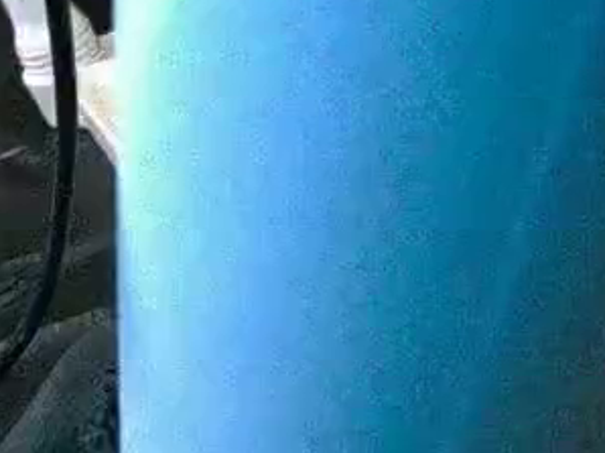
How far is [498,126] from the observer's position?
4.1cm

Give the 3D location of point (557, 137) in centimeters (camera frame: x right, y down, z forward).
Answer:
(1.3, -0.4, 4.1)

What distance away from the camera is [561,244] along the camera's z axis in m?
0.043

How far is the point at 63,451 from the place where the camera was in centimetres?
7.1

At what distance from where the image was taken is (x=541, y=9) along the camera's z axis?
0.127 ft

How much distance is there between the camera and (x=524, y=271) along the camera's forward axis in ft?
0.144

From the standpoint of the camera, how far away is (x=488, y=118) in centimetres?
4.1

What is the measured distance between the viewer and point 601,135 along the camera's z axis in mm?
41

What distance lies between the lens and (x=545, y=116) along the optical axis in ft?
0.133

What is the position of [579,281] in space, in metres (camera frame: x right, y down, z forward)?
(0.015, 0.003, 0.045)
